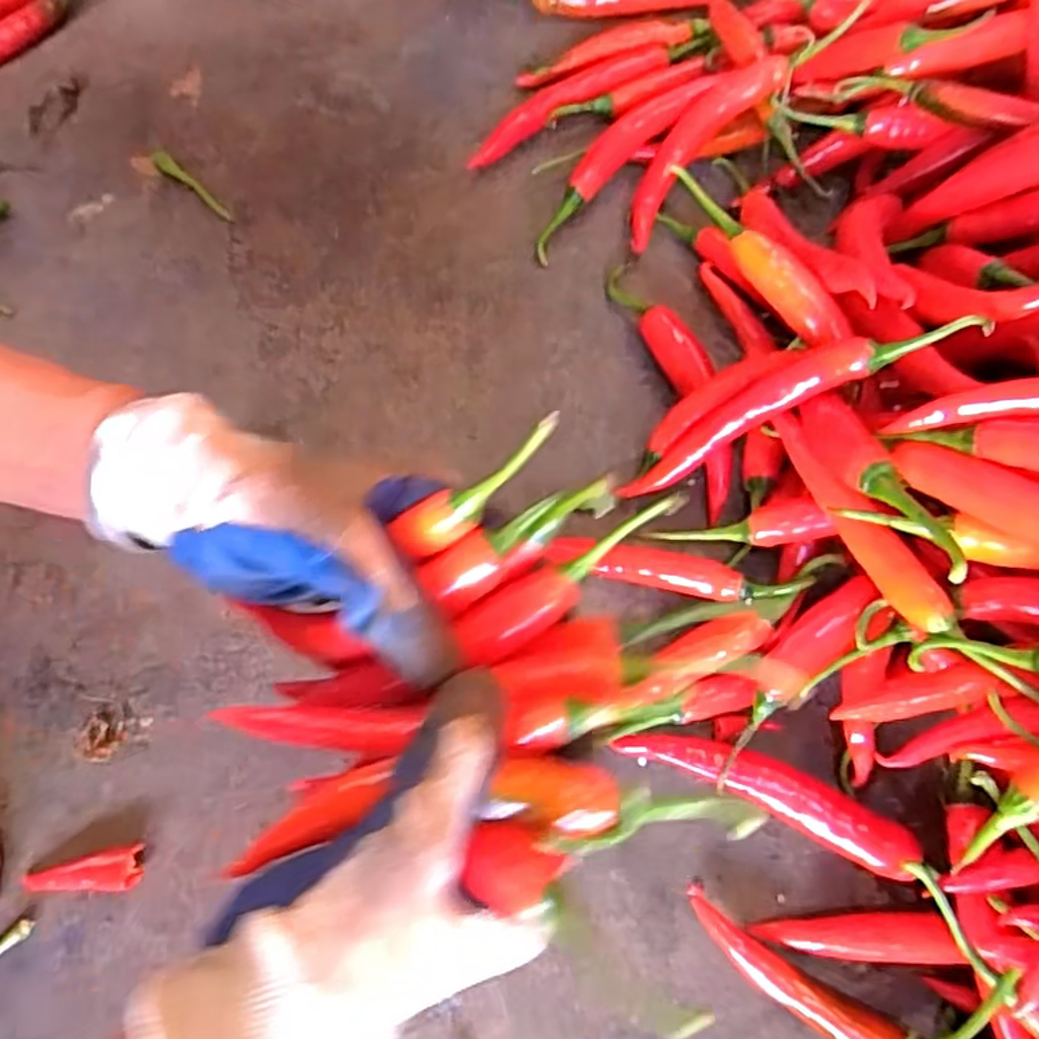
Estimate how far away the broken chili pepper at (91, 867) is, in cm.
34.5
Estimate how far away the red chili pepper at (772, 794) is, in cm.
33.8
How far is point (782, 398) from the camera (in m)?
0.34
